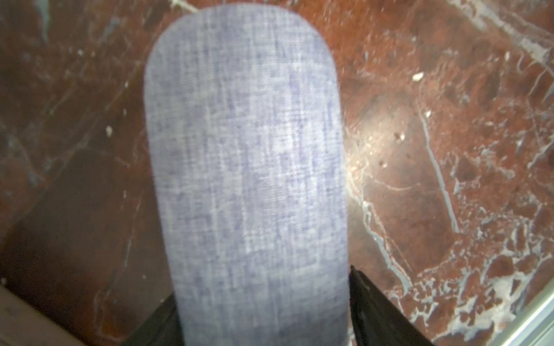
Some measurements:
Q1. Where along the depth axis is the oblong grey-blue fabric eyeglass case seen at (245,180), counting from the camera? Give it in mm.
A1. 55 mm

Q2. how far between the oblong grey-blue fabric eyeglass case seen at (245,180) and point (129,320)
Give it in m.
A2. 0.105 m

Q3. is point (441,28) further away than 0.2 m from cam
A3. no

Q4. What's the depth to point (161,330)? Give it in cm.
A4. 6.4 cm

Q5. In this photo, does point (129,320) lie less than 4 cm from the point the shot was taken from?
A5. no

